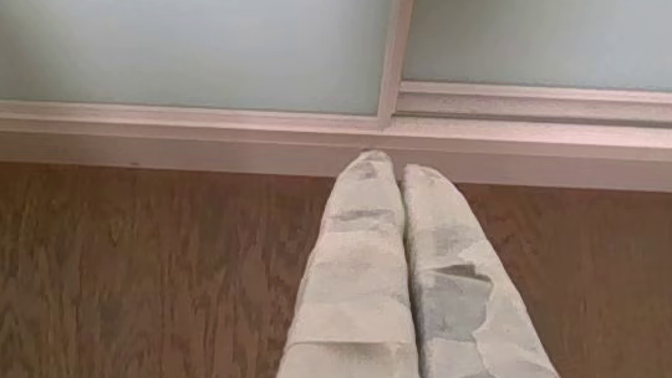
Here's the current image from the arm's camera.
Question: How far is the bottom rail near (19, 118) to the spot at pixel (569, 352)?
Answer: Roughly 54.1 centimetres.

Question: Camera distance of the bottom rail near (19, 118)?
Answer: Roughly 73.2 centimetres.

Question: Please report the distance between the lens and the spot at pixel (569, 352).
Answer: Roughly 70.9 centimetres.

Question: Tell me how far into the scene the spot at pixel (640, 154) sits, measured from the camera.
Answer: Roughly 73.8 centimetres.

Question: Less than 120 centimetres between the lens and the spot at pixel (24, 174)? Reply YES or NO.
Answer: YES.

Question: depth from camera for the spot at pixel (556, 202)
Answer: Roughly 77.7 centimetres.

